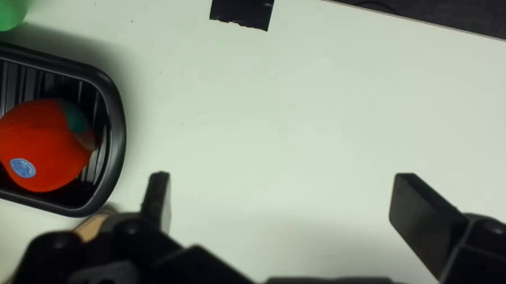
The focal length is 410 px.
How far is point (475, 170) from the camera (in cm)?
36.1
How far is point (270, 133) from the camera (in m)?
0.370
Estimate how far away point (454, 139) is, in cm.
35.3
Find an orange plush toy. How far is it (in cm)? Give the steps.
Position in the image: (44, 142)
Endpoints: (6, 167), (84, 117)
Span in pixels = sqrt((84 - 6)**2 + (167 - 117)**2) = 93 px
True span ~ 7.4 cm
Depth = focal length * true span / span in pixels = 410 * 7.4 / 93 = 32.6 cm
